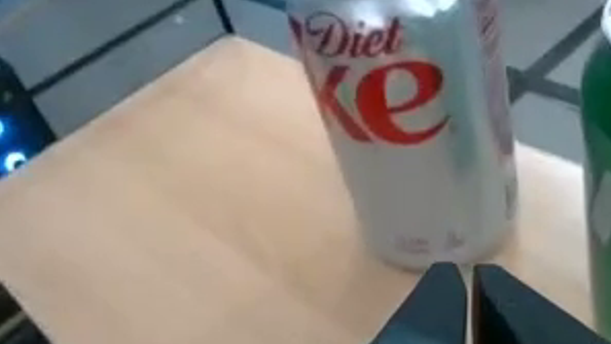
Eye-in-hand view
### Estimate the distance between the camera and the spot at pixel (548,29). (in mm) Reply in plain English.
Around 2127 mm.

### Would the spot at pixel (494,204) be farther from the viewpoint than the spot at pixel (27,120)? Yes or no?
No

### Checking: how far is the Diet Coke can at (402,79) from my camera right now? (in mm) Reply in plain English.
Around 194 mm.

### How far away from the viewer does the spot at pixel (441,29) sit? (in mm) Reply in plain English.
It's about 188 mm away.

